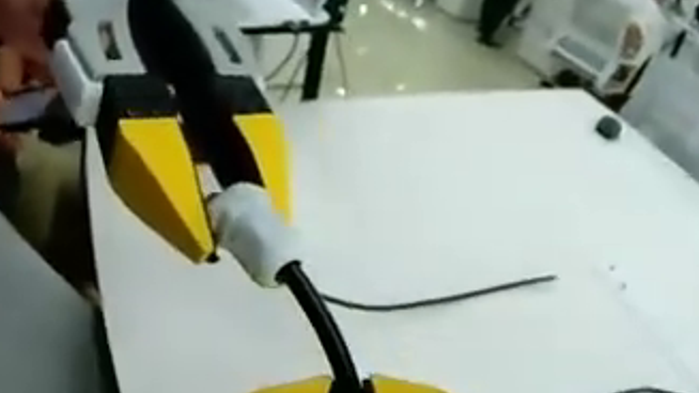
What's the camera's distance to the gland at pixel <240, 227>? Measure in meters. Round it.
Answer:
0.12 m or so.
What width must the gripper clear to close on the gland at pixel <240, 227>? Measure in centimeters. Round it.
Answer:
roughly 2 cm
